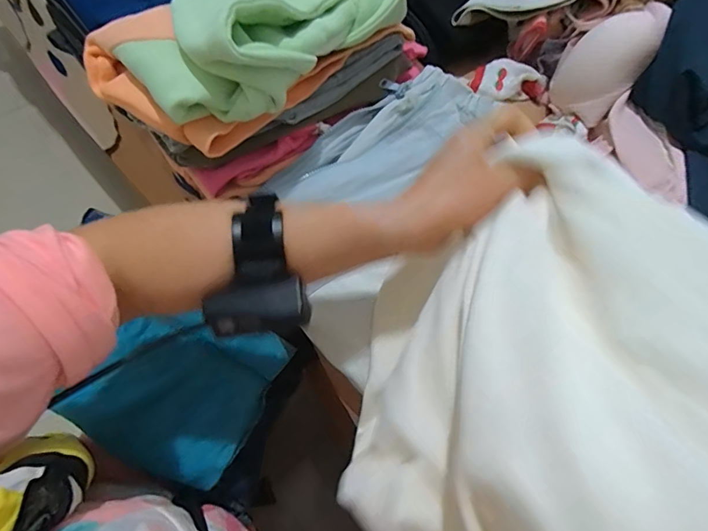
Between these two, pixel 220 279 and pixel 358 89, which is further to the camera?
pixel 358 89

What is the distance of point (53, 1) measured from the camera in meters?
0.543

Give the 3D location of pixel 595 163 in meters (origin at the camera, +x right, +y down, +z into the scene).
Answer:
(0.138, -0.060, 0.266)

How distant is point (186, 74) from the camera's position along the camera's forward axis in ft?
1.195

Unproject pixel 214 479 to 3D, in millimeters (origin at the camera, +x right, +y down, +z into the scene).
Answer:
(-134, 203, 430)

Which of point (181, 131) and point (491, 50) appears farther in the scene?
point (491, 50)

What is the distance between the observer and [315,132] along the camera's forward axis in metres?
0.493

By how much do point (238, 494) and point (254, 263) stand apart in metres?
0.286

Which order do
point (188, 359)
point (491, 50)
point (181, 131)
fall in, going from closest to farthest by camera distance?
point (181, 131)
point (188, 359)
point (491, 50)

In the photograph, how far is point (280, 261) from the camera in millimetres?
317

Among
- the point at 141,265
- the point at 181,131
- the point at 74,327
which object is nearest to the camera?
the point at 74,327

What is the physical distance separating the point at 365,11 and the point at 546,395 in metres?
0.413

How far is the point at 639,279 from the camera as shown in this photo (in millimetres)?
231

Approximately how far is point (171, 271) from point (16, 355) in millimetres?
99

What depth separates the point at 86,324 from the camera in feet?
0.857

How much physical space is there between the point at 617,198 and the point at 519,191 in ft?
0.205

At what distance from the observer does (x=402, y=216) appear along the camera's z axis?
1.028ft

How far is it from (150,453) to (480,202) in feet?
1.247

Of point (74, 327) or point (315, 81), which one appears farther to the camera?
point (315, 81)

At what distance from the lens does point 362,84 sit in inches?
19.84

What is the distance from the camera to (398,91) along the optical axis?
508 millimetres

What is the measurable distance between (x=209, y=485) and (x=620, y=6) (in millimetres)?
681

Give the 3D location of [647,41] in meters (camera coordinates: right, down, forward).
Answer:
(0.307, -0.237, 0.482)
